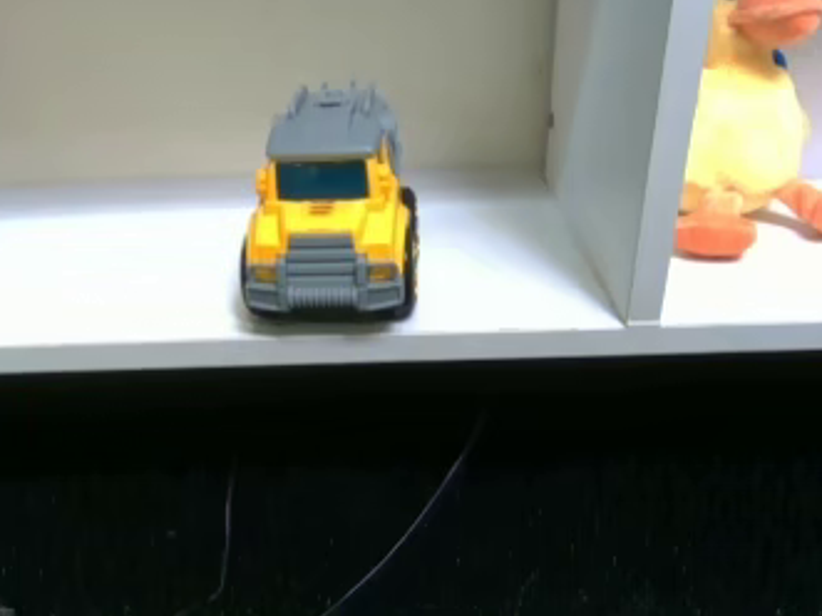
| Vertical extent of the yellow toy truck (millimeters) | 67 |
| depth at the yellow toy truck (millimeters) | 279 |
